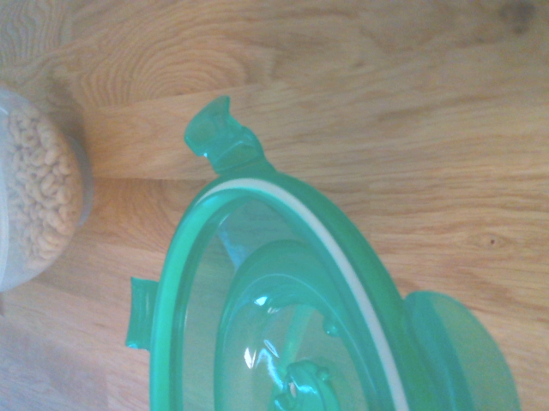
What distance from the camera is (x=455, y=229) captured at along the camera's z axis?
0.208 meters

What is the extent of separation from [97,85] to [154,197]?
9.8 cm

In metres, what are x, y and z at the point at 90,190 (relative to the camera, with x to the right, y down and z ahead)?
(-0.140, -0.008, 0.394)

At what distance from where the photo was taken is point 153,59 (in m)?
0.324

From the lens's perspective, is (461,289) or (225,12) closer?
(461,289)

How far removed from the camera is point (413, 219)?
219 mm

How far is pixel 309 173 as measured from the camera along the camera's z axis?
25.2cm

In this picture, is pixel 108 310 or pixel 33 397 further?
pixel 33 397

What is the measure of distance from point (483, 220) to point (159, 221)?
0.214 meters

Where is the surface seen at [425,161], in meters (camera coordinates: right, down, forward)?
(0.060, -0.016, 0.210)

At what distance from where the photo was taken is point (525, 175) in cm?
18.6

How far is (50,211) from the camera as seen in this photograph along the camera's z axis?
0.353 meters

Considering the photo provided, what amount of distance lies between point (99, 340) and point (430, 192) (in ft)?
1.039

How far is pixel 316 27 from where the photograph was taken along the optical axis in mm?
235

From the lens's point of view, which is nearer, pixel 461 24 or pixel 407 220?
pixel 461 24

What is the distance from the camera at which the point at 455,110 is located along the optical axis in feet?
0.650

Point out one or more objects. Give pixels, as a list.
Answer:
- lid (283, 317)

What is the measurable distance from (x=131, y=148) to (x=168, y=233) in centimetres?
6.5
